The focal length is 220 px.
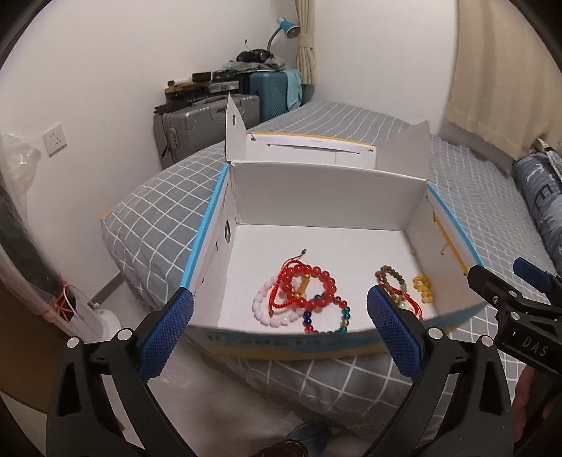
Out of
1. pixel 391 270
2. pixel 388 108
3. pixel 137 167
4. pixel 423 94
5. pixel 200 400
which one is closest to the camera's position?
pixel 391 270

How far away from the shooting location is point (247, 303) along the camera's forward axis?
0.891ft

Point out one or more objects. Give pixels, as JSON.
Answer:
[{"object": "red bead bracelet", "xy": [309, 287]}, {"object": "pale pink bead bracelet", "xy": [274, 322]}, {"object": "red cord bracelet", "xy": [281, 292]}, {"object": "multicolour bead bracelet", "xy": [327, 318]}]

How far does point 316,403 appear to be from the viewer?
0.219 metres

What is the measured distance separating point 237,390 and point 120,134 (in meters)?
1.079

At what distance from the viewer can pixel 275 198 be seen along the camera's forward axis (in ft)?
1.112

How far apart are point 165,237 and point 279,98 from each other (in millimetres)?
982

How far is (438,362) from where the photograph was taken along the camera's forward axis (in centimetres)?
4.7

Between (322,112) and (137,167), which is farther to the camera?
(322,112)

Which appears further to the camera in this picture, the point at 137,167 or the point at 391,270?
the point at 137,167

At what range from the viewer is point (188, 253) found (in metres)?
0.326

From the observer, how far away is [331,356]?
0.209 meters

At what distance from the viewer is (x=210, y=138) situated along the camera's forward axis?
752mm

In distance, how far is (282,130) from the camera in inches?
32.76

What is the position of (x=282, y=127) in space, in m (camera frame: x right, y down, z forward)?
(0.013, -0.450, 0.863)

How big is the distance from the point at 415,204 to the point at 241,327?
35.1 centimetres

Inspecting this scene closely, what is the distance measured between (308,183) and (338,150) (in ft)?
0.866

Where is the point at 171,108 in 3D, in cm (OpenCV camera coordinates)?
(-41.3, -46.9, 65.6)
